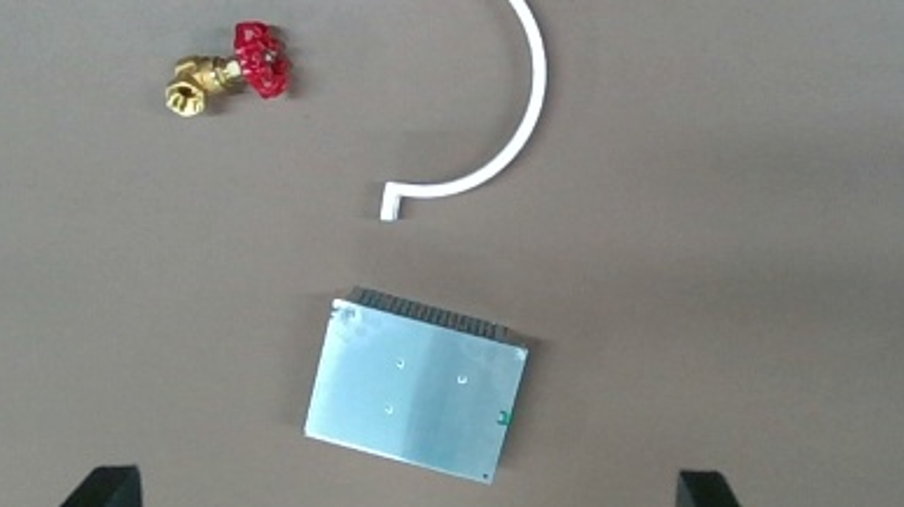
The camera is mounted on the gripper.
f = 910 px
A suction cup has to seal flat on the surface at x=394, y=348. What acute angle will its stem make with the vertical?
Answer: approx. 1 degree
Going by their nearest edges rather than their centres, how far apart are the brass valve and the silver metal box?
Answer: approx. 14cm
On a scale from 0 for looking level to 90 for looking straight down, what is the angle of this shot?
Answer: approx. 76 degrees
